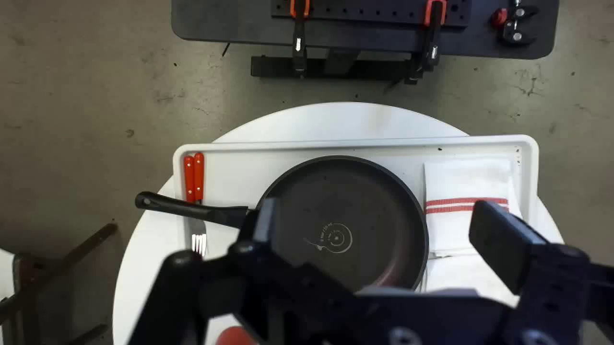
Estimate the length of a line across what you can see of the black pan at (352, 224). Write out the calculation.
Real size ≈ 30.8 cm
Edge pixels: (271, 185), (427, 254)
Size in the image = √((427 − 271)² + (254 − 185)²) = 171 px
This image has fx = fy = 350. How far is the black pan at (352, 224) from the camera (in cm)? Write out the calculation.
Depth = focal length × real size / size in the image = 350 × 30.8 / 171 = 63.0 cm
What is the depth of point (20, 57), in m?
1.583
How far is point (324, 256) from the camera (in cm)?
67.2
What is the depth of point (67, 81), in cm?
158.4
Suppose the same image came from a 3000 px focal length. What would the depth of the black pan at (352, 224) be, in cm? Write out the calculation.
Depth = focal length × real size / size in the image = 3000 × 30.8 / 171 = 540.4 cm
